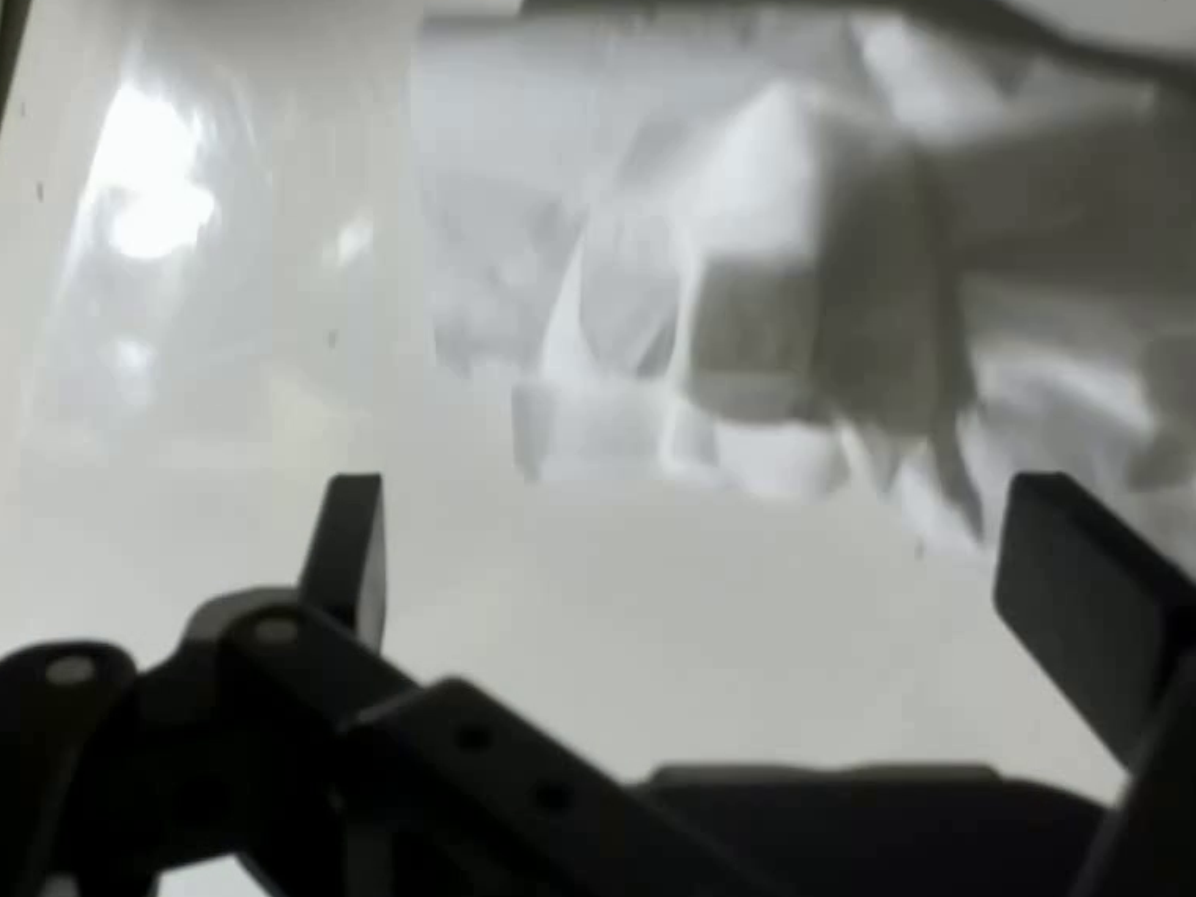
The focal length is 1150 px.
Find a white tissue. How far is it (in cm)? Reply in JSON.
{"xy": [847, 246], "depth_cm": 19.4}
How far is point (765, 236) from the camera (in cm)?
19.7
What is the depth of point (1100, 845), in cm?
7.8
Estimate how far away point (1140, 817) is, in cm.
8.1
